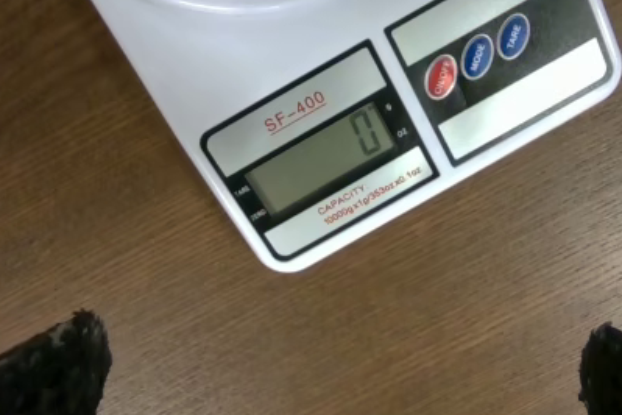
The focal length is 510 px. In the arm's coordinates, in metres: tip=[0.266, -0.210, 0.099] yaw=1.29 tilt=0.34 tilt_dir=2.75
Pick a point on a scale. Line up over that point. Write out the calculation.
Scale: at (362, 30)
Spot straight below the gripper: (342, 233)
Gap right in the image ≈ 0.006 m
Gap up in the image ≈ 0.072 m
Image right, in the arm's axes = (cos(yaw), sin(yaw)) = (cos(1.29), sin(1.29)) = (0.277, 0.961)
Image up, in the arm's axes = (-sin(yaw), cos(yaw)) = (-0.961, 0.277)
Move = gap right × image right + gap up × image up = 0.006 × (0.277, 0.961) + 0.072 × (-0.961, 0.277) = (-0.068, 0.026) m
New position = tip + move = (0.266, -0.210) + (-0.068, 0.026) = (0.198, -0.184) m
Distance to move = √((-0.068)² + 0.026²) = 0.073 m
Lined up already (within 0.02 m)? 0.073 ≥ 0.02, so no
